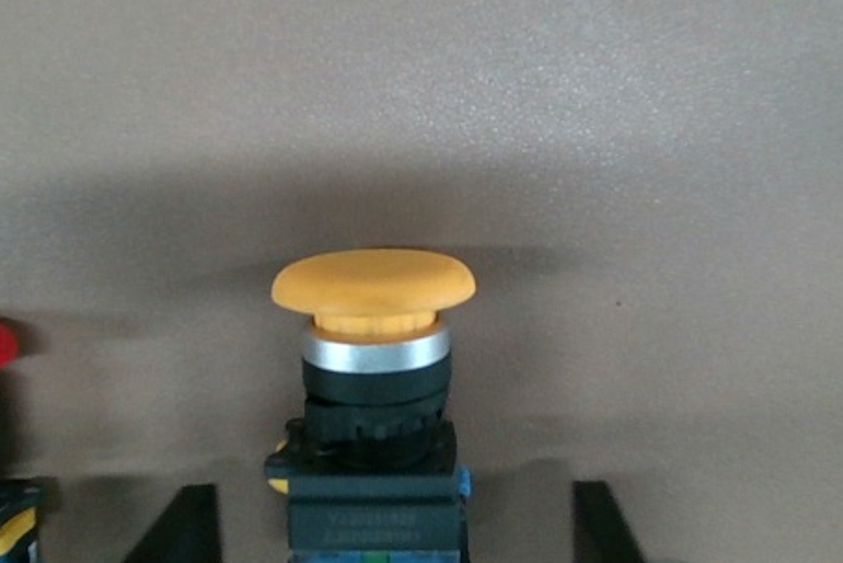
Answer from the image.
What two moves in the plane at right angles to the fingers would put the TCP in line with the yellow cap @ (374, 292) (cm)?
left: 0.2 and up: 5.4
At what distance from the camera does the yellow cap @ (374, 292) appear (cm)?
13.5
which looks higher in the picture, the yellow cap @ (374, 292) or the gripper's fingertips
the yellow cap @ (374, 292)
